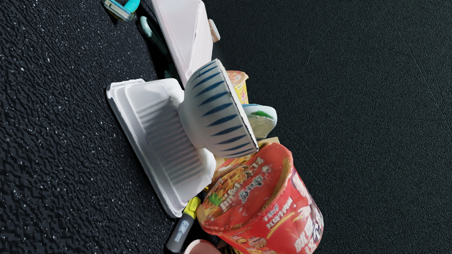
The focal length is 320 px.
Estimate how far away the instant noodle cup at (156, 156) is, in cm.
41.5
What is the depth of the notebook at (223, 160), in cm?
65.3
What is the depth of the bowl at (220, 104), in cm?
37.6
